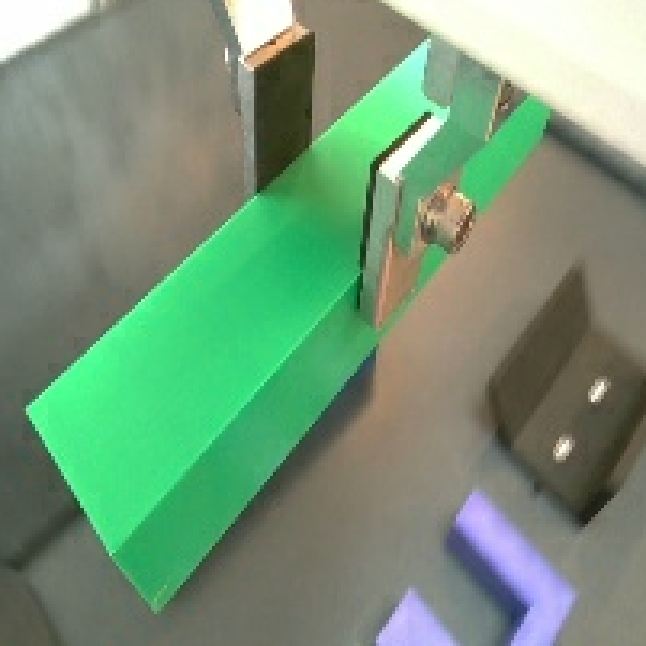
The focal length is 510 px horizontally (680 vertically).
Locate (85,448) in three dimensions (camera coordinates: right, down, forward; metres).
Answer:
(-0.060, 0.024, 0.123)

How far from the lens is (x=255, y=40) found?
0.499ft

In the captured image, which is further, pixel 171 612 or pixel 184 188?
pixel 184 188

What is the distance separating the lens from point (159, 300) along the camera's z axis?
145 mm

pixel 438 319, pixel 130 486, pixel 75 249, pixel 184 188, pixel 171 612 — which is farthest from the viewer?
pixel 438 319

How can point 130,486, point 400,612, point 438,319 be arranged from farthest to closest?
point 438,319 > point 400,612 > point 130,486

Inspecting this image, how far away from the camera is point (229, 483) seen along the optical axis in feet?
0.467

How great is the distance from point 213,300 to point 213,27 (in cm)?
27.6

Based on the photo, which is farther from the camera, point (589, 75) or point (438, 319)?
point (438, 319)

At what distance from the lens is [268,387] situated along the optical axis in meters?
0.136

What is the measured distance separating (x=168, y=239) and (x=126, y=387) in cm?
23.1

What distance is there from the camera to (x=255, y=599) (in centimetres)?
30.1

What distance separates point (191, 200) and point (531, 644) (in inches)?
11.63

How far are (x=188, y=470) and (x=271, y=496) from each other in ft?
0.717

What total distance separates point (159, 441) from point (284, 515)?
215 millimetres

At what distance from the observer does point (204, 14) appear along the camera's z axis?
0.364 metres

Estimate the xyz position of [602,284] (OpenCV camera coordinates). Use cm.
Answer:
(23.4, -2.4, 43.2)

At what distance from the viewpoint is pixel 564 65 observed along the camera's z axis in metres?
0.065

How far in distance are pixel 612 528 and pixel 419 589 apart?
0.133 metres

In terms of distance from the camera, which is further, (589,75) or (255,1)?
(255,1)

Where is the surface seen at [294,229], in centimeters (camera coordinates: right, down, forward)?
(-0.9, -2.2, 16.0)

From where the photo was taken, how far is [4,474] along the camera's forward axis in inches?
11.57

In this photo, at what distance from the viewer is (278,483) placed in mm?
337
